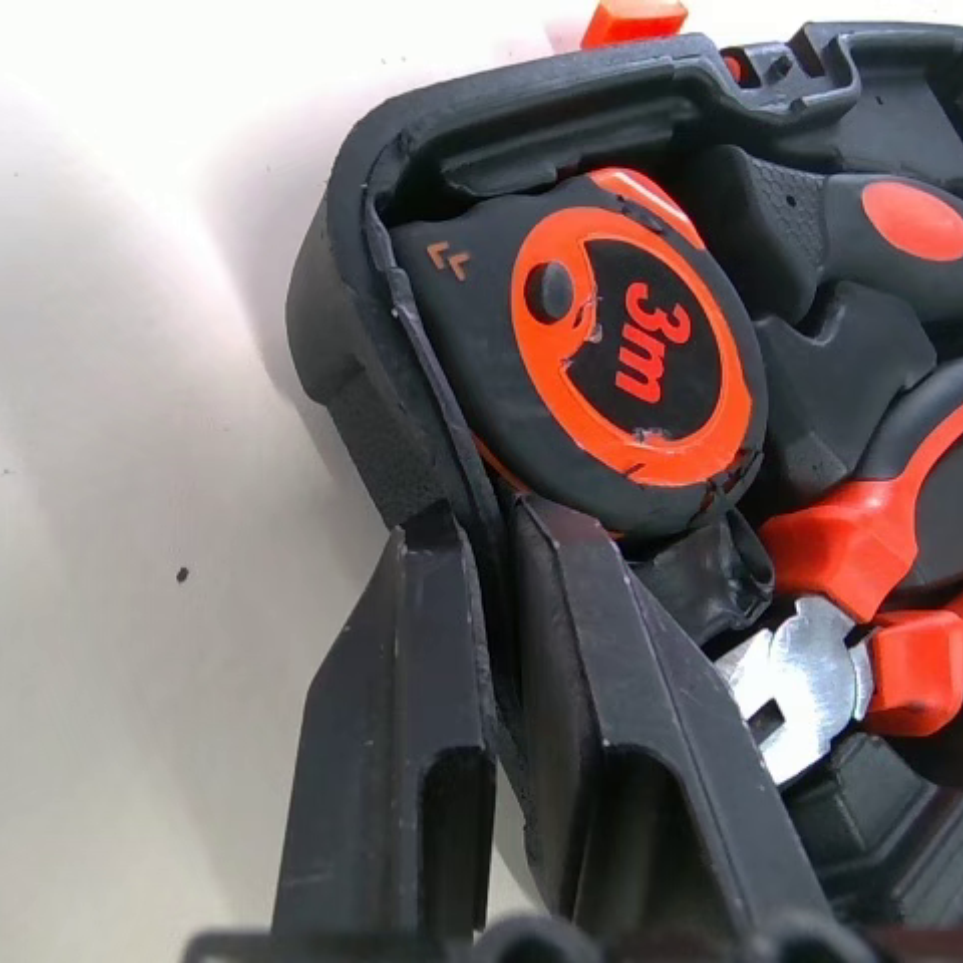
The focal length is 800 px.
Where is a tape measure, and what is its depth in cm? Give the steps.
Pixel: (594, 342)
Opposite edges: (535, 196), (673, 532)
Size in the image = sqrt((673 - 535)^2 + (532 - 196)^2) = 363 px
Actual size: about 5.3 cm
Distance = focal length * actual size / size in the image = 800 * 5.3 / 363 = 11.7 cm
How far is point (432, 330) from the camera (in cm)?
10.2
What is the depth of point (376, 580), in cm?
8.4
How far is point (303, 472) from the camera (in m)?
0.121
